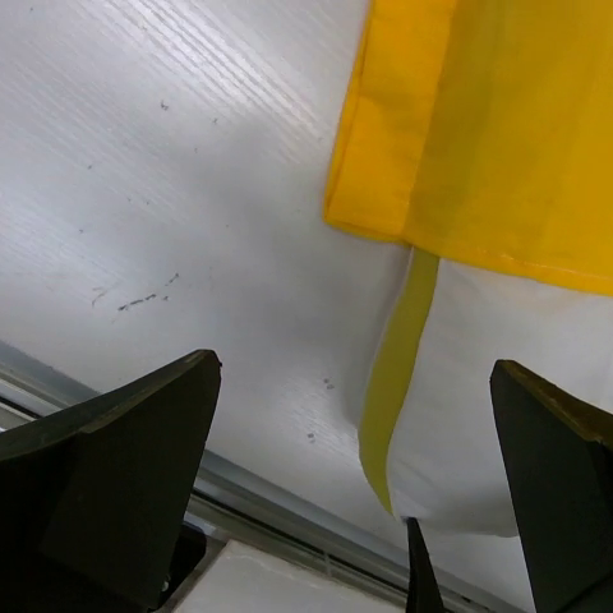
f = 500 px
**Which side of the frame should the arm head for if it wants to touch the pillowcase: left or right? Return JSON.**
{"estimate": "right"}

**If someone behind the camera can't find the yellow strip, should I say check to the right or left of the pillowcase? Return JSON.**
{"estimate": "left"}

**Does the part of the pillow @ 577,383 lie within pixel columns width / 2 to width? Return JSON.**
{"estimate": "yes"}

